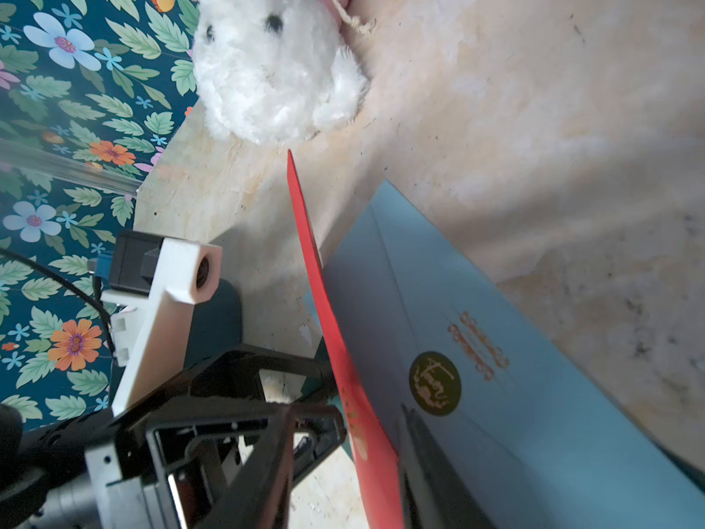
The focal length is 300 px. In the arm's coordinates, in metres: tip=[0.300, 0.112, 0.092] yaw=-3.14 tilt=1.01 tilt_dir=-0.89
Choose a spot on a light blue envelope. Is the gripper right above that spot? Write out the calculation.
Light blue envelope: pixel (495, 366)
Spot straight below the gripper: (451, 396)
Error right in the picture ≈ 0.023 m
Error up in the picture ≈ 0.015 m
Picture right, in the arm's axes = (cos(yaw), sin(yaw)) = (cos(-3.14), sin(-3.14)) = (-1.000, -0.002)
Picture up, in the arm's axes = (-sin(yaw), cos(yaw)) = (0.002, -1.000)
Move = error right × picture right + error up × picture up = 0.023 × (-1.000, -0.002) + 0.015 × (0.002, -1.000) = (-0.023, -0.015) m
New position = tip + move = (0.300, 0.112) + (-0.023, -0.015) = (0.277, 0.097) m
Length of the move = √((-0.023)² + (-0.015)²) = 0.027 m
Lined up (within 0.02 m)? 0.027 ≥ 0.02, so no
